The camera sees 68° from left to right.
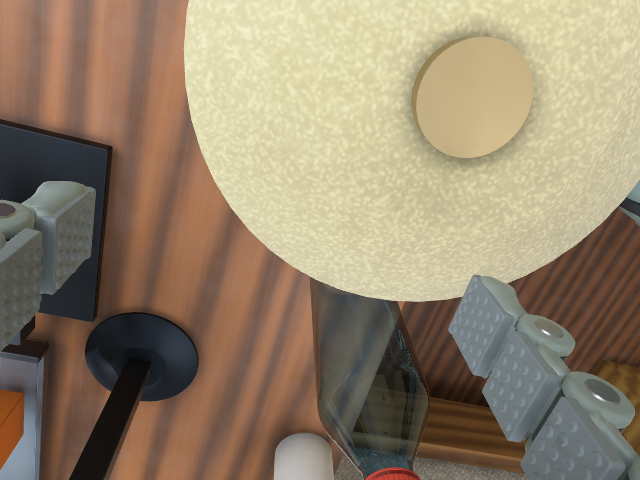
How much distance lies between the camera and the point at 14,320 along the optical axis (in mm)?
104

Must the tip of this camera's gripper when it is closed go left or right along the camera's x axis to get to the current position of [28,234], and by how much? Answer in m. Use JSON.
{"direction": "left", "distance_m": 0.054}

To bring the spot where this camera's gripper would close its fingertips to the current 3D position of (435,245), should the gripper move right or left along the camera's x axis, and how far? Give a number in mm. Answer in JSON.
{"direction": "right", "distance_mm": 58}

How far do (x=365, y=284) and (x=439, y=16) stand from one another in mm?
120

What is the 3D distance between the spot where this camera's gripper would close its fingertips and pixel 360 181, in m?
0.05

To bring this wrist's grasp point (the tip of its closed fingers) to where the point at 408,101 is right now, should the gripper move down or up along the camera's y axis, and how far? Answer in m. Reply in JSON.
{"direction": "up", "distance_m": 0.057}

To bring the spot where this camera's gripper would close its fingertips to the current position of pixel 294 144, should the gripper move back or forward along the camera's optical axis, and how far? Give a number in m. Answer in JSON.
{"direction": "forward", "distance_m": 0.030}

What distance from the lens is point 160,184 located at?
16.76 inches

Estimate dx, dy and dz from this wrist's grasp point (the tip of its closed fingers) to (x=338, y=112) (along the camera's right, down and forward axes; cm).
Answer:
(1.7, -5.3, 2.1)

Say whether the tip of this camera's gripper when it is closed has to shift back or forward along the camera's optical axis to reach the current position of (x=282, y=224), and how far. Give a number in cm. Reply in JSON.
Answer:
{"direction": "forward", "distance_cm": 6.0}

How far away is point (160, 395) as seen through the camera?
517 millimetres

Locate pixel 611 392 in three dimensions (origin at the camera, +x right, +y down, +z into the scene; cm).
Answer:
(6.6, 3.5, 10.9)

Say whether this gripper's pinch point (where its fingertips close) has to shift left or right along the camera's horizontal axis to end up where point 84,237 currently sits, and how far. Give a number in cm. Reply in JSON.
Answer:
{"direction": "left", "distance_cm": 5.6}

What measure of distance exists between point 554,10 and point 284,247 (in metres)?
0.14

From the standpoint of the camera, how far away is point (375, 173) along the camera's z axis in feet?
0.59

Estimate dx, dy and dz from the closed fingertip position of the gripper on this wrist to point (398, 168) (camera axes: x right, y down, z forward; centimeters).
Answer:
(4.0, -3.4, 3.1)

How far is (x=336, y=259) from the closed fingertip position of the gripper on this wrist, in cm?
6.9

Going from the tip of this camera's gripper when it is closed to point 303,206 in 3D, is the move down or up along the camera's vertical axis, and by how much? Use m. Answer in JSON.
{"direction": "up", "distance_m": 0.021}

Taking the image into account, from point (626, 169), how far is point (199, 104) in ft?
0.60

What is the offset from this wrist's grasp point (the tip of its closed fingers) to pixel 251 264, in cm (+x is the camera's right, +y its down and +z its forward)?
(-5.7, 1.6, 31.5)
